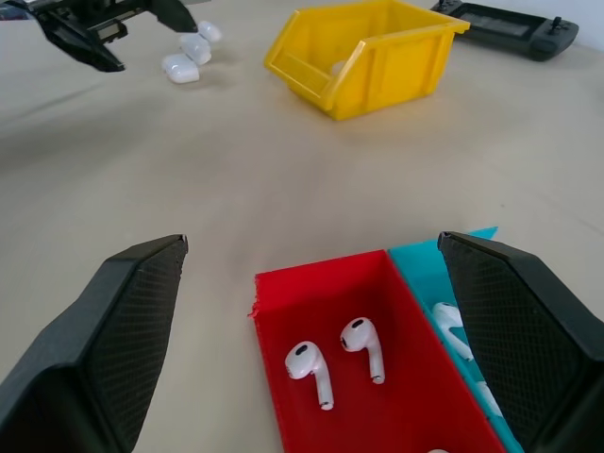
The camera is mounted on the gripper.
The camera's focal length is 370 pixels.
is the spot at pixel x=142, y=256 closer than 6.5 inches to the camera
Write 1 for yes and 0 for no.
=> 1
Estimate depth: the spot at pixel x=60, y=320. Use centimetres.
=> 6.1 centimetres
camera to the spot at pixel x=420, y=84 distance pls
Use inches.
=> 16.1 inches
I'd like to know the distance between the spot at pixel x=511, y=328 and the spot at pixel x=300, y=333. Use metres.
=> 0.143 metres
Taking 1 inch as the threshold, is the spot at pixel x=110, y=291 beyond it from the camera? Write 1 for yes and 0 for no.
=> 1
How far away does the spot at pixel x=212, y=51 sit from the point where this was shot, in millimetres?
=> 514 millimetres
